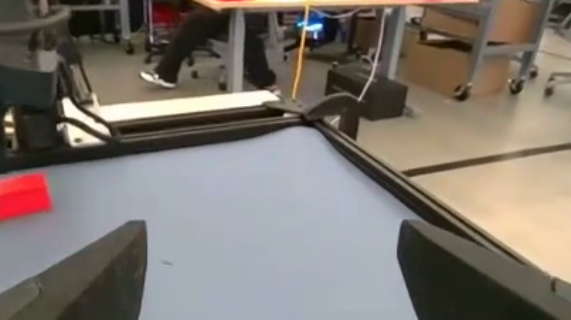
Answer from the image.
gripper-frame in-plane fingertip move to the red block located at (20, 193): 21 cm left and 13 cm down
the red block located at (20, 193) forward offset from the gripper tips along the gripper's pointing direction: 30 cm
